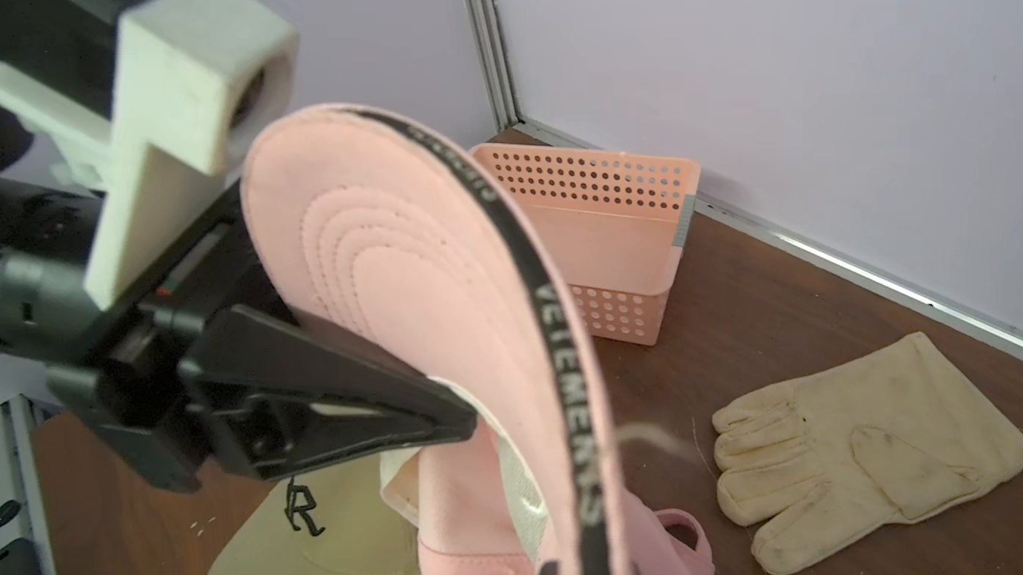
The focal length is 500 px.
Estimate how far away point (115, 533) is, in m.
0.46
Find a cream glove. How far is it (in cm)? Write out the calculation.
Pixel: (855, 447)
Opposite edges: (719, 504), (984, 396)
Apparent span = √((984 − 719)² + (504 − 396)²) = 286 px
Actual span ≈ 25.0 cm
Distance from the camera = focal length × actual span ÷ apparent span = 500 × 25.0 ÷ 286 = 43.7 cm
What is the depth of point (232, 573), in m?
0.42
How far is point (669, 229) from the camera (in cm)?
61.2
